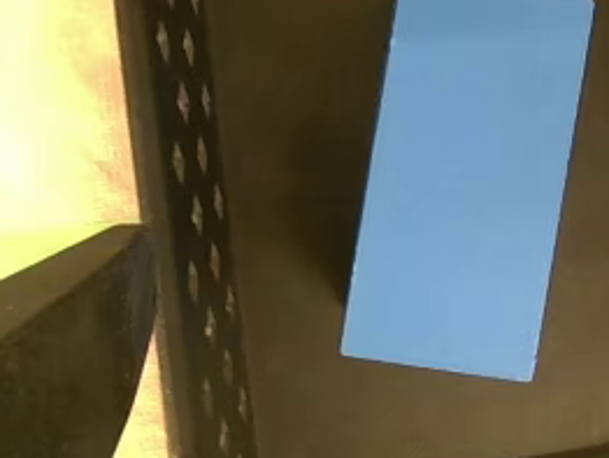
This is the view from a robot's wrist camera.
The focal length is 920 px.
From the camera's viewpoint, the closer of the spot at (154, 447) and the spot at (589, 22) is the spot at (589, 22).
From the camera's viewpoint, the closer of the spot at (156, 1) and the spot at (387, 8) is the spot at (156, 1).
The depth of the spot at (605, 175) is 0.223 m.
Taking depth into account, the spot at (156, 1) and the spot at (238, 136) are 0.052 m apart.
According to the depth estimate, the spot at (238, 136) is 0.227 m from the camera.
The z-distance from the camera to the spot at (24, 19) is 0.226 m.
